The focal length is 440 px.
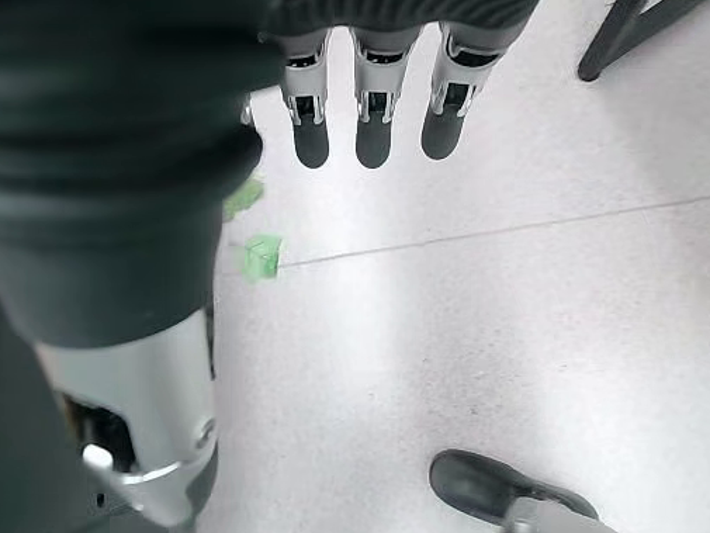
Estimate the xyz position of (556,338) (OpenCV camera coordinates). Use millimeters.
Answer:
(247, 89, 577)

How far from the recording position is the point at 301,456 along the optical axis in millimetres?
564

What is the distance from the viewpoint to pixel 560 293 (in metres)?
0.589

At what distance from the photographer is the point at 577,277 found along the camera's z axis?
0.593 meters

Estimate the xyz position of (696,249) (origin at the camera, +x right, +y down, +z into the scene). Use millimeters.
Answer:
(419, -21, 590)

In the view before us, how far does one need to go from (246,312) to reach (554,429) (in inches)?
16.29

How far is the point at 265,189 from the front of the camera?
659 mm

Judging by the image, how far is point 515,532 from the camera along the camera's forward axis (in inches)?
10.72

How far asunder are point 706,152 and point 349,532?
2.170ft

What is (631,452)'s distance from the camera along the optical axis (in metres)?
0.541

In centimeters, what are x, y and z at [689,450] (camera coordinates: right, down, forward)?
(37.5, 20.8, 53.7)

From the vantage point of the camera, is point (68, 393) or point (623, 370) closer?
point (68, 393)

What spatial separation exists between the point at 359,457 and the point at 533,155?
46.5 cm

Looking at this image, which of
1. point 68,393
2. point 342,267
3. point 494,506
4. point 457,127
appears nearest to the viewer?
point 68,393

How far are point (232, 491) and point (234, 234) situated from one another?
0.350 metres

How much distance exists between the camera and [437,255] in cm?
61.3

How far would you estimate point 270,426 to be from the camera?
0.576 m

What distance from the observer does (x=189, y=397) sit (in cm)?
7.4

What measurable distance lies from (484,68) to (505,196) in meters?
0.514

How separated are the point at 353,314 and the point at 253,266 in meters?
0.161

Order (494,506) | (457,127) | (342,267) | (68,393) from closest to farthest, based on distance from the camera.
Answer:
(68,393)
(457,127)
(494,506)
(342,267)

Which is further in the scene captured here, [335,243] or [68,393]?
[335,243]

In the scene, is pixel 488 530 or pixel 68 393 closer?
pixel 68 393
